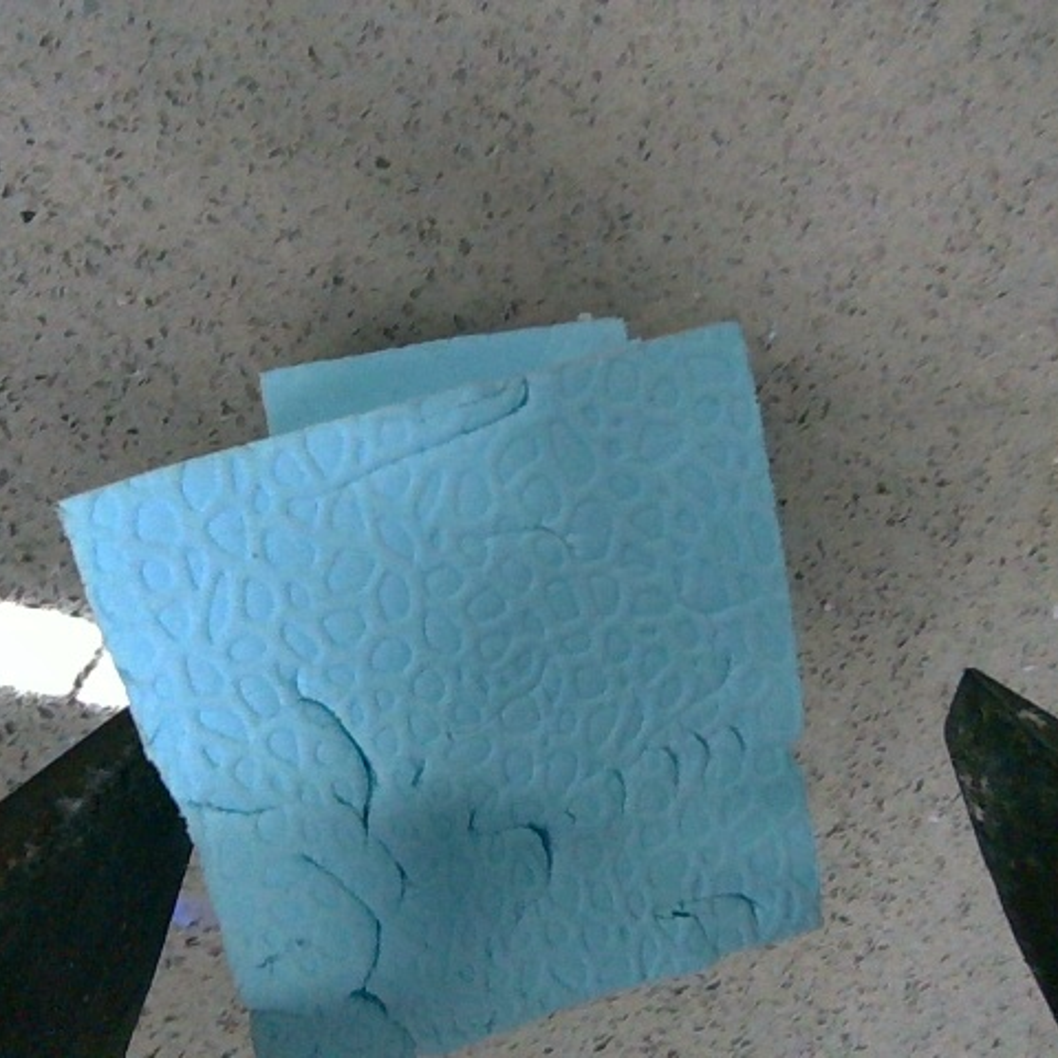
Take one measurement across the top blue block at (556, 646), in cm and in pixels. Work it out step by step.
True size ≈ 5.9 cm
Edge pixels: (161, 776), (785, 572)
Size in pixels = sqrt((785 - 161)^2 + (776 - 572)^2) = 656 px
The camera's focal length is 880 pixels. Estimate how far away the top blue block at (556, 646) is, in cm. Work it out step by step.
Distance from the camera = focal length * true size / size in pixels = 880 * 5.9 / 656 = 7.9 cm
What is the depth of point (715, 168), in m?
0.202
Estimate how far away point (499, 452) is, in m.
0.075
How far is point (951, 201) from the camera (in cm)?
21.7
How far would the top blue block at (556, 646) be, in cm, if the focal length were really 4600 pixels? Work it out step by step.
Distance from the camera = focal length * true size / size in pixels = 4600 * 5.9 / 656 = 41.4 cm
